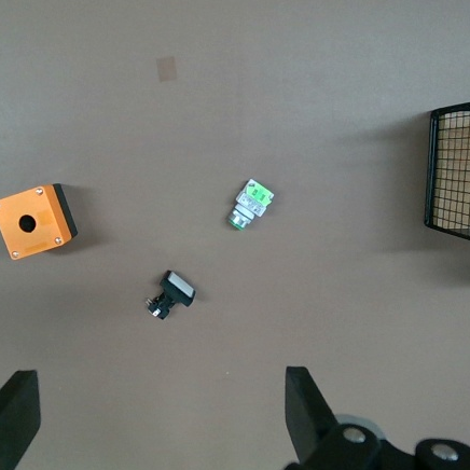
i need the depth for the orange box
~51.7 cm
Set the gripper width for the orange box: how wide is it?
~8.5 cm
